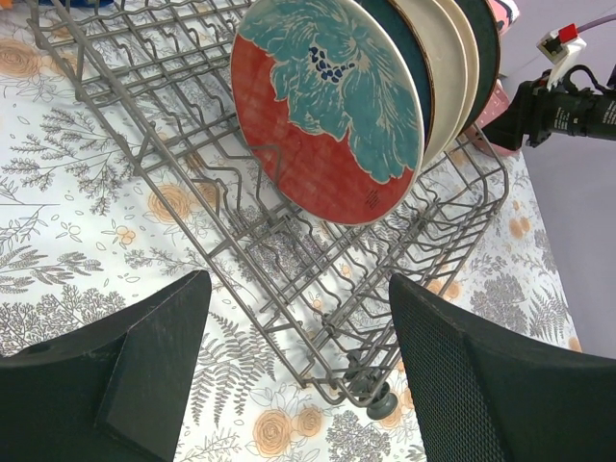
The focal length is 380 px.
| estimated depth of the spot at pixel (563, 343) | 65.6 cm |
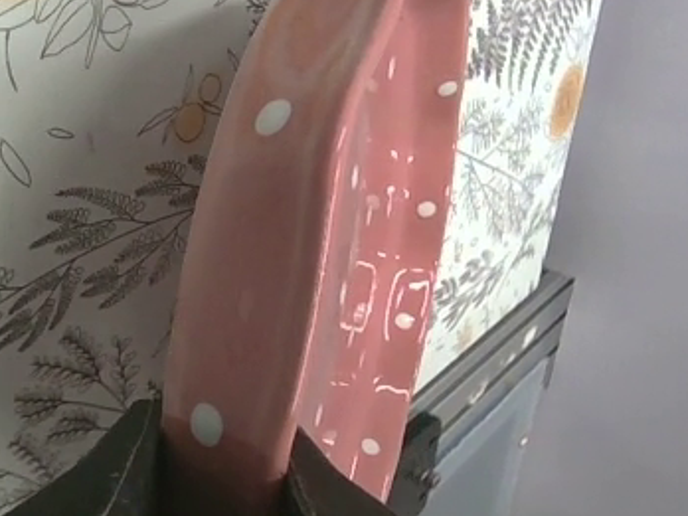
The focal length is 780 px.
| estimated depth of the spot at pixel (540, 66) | 40.9 cm |
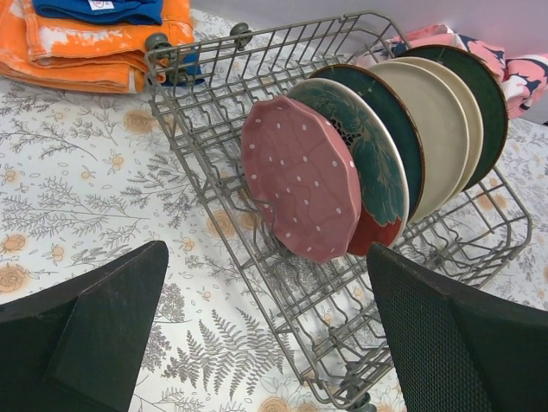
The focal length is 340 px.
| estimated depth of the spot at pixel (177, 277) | 40.6 cm |
